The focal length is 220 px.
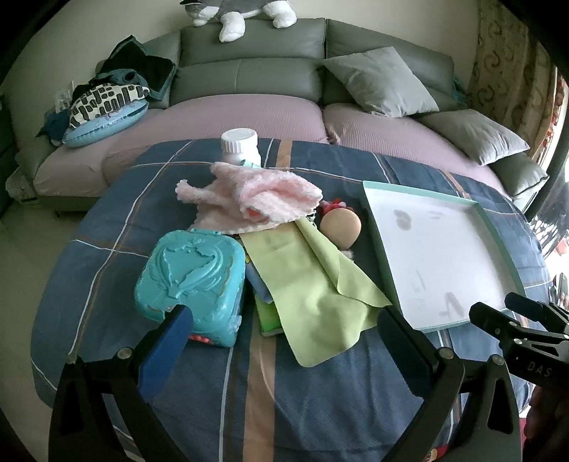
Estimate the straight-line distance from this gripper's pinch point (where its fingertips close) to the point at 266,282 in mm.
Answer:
65

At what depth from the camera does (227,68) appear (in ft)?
2.529

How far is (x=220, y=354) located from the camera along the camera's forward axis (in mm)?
181

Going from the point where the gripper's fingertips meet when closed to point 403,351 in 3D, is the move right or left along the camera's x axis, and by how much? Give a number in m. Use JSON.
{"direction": "right", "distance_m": 0.051}

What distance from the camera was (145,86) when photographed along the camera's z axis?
67.8cm

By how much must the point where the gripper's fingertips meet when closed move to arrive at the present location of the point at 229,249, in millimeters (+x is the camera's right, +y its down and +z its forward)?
(-41, -31, 32)

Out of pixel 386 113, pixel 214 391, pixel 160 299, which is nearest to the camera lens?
pixel 160 299

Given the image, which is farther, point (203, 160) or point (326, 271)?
point (203, 160)

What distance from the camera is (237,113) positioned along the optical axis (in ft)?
2.018

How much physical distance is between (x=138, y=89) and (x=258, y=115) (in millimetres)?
624

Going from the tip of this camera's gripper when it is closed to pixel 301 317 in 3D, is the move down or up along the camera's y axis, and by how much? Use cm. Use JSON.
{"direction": "down", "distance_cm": 3.1}

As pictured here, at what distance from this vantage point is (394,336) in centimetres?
8.2

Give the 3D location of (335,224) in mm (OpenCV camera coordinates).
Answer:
(65, -25, 262)

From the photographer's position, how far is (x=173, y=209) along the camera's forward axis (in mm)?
296

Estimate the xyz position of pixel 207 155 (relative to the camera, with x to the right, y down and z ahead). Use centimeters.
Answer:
(-15.4, -18.1, 40.1)

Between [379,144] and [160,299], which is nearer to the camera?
[160,299]

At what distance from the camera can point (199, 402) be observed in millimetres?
148

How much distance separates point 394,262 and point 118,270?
0.362 metres

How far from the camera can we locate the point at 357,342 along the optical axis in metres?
0.191

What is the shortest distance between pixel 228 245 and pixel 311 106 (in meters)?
0.839

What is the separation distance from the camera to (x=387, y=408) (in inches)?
5.66

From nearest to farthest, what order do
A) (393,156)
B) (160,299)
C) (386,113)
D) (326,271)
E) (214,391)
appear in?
(160,299), (214,391), (326,271), (393,156), (386,113)

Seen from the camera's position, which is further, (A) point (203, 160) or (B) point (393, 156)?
(B) point (393, 156)

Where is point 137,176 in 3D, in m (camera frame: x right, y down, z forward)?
(-0.291, -0.136, 0.350)

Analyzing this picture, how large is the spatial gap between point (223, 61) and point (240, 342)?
3.881 ft

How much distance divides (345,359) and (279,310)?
0.263 feet

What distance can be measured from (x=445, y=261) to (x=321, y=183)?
9.32 inches
